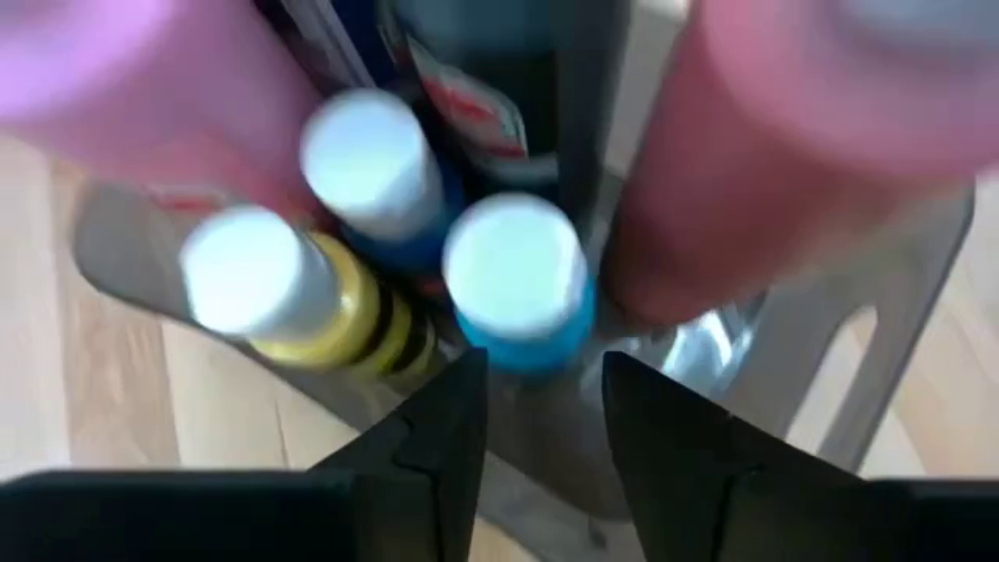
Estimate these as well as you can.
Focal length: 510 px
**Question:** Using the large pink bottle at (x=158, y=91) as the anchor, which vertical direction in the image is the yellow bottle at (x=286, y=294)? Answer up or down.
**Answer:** down

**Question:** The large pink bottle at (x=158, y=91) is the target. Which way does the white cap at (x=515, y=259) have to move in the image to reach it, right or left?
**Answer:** left

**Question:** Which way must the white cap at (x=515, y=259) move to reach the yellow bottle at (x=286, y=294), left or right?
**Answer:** left

